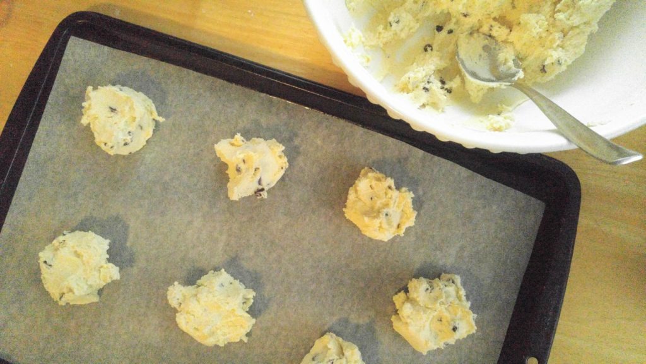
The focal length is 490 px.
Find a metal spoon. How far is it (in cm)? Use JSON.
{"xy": [552, 110], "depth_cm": 33.1}
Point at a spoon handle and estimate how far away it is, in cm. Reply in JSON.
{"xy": [580, 131], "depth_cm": 31.0}
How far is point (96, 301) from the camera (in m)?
0.461
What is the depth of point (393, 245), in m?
0.458
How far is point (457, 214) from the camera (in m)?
0.453
